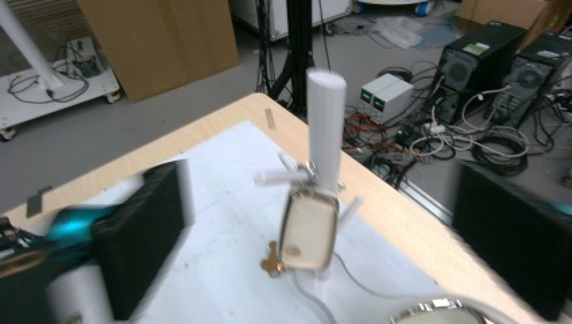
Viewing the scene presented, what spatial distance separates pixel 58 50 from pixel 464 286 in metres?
2.56

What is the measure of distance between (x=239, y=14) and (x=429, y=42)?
1429 millimetres

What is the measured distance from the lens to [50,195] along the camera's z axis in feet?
1.57

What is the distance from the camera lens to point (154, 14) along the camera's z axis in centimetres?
155.8

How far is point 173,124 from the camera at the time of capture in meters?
1.61

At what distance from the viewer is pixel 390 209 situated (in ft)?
1.36

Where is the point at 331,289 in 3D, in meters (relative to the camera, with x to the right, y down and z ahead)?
(0.049, 0.138, 0.315)

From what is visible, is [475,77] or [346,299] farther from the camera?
[475,77]

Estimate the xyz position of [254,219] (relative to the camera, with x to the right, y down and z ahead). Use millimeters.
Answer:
(-42, 78, 397)

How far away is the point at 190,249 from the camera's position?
1.225 ft

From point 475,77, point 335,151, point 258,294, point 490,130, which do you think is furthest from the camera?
point 490,130

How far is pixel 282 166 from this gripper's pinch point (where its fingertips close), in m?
0.35

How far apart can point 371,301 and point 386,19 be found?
2.54 meters

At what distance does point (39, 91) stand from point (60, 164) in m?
0.66

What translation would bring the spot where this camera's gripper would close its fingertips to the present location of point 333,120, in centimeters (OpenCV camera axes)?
(1.7, -2.8, 4.4)

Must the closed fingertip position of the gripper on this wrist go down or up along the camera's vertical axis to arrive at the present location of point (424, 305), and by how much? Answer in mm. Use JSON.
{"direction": "down", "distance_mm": 100}

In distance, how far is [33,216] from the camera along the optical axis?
1.464 feet

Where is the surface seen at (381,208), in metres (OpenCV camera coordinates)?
(0.136, 0.067, 0.418)

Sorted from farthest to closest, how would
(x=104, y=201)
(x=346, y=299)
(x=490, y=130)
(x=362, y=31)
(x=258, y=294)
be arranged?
1. (x=362, y=31)
2. (x=490, y=130)
3. (x=104, y=201)
4. (x=258, y=294)
5. (x=346, y=299)

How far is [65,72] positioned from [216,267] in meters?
2.15

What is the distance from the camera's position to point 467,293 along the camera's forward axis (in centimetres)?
33.1

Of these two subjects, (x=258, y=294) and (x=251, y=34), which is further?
(x=251, y=34)

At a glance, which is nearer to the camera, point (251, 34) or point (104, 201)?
point (104, 201)

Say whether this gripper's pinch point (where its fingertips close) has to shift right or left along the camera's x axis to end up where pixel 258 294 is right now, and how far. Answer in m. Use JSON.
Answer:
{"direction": "left", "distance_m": 0.039}

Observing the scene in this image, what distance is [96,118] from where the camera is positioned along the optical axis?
1704 millimetres

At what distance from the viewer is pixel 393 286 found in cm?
32.4

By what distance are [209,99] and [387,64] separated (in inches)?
45.37
